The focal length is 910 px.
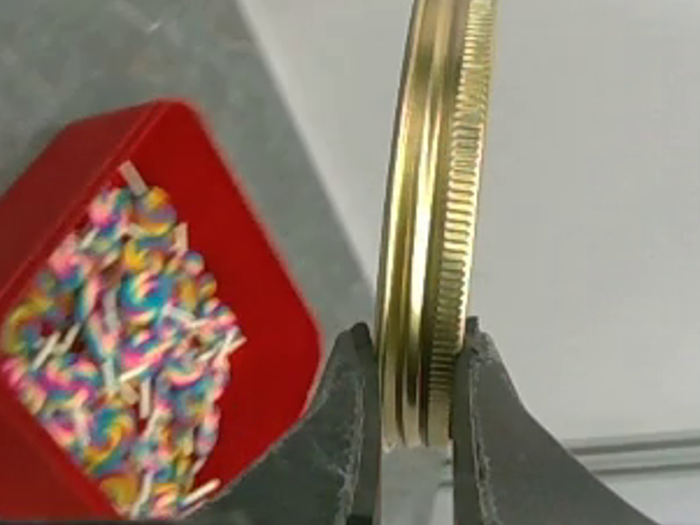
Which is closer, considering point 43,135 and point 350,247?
point 43,135

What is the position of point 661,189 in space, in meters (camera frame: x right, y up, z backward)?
(0.228, 0.053, -0.647)

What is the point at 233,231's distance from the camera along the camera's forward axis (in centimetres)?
50.3

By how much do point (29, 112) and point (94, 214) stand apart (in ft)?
0.184

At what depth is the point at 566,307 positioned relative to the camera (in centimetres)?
73.7

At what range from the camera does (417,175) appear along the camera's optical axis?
0.394 feet

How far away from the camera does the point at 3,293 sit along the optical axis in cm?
34.1

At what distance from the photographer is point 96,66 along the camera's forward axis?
48.5 centimetres

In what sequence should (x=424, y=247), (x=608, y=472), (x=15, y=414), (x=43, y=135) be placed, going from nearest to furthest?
(x=424, y=247), (x=15, y=414), (x=43, y=135), (x=608, y=472)

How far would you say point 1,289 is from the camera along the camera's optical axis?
344 millimetres

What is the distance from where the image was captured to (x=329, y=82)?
26.29 inches

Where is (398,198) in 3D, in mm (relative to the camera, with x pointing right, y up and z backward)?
(7, 9, -121)

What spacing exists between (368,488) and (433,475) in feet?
2.471

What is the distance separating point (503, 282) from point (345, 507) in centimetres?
67.2

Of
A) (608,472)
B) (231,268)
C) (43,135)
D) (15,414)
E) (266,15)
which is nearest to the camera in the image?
(15,414)

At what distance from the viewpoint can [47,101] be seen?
17.74 inches

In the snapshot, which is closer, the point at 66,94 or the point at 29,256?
the point at 29,256

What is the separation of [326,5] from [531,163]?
18.7cm

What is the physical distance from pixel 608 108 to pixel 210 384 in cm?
33.0

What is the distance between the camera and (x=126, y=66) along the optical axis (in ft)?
1.672

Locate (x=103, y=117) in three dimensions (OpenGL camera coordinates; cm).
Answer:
(-11.9, 7.1, -45.1)

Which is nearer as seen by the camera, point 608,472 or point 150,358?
point 150,358

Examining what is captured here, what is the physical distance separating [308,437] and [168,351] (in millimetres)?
395
